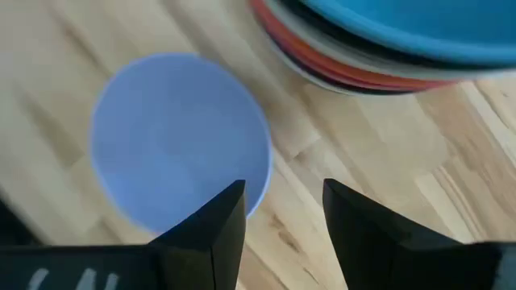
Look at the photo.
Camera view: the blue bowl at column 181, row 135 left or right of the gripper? The answer is left.
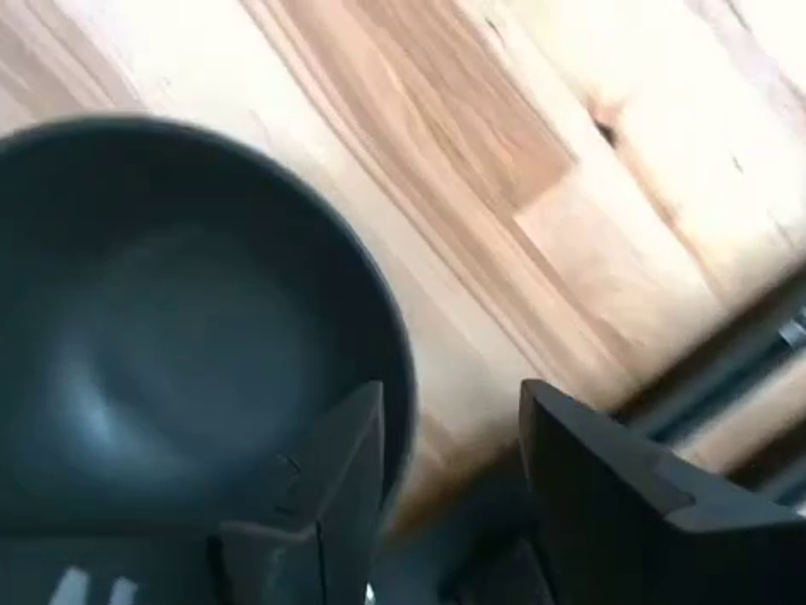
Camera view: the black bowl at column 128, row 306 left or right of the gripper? The answer is left.
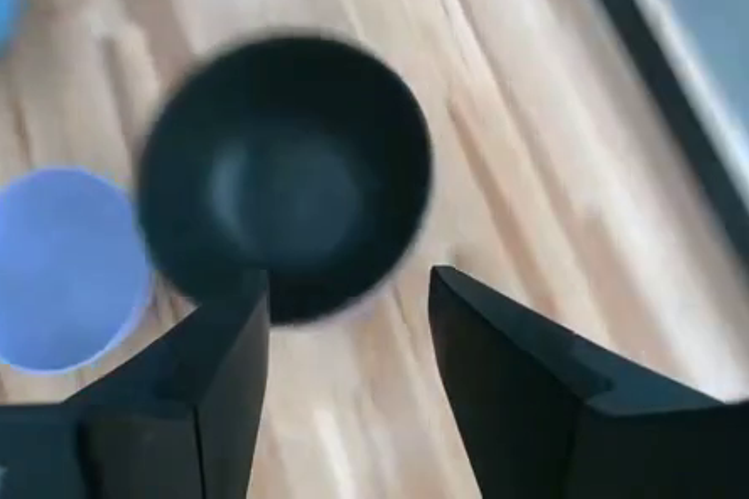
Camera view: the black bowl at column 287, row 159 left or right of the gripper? The answer is left.
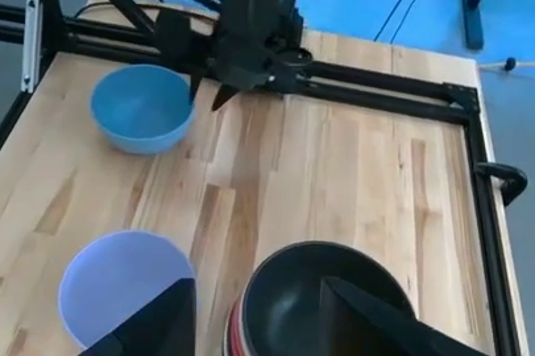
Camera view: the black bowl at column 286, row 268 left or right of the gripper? The answer is right.
